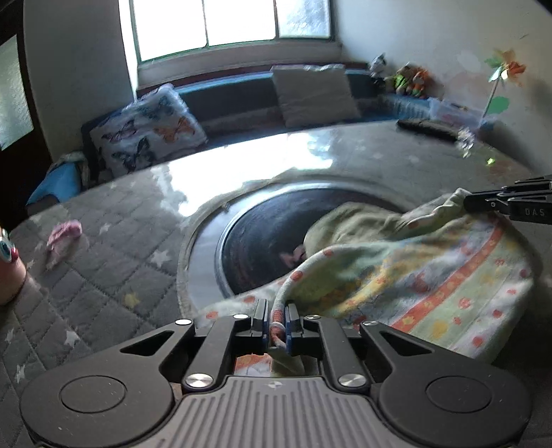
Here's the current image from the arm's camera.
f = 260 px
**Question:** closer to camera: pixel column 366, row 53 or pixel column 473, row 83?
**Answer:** Pixel column 473, row 83

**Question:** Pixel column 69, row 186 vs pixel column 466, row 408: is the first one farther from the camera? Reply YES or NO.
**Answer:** YES

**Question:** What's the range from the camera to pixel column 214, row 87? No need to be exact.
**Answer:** Roughly 5 feet

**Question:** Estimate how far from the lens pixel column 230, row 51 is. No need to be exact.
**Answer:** Roughly 7 feet

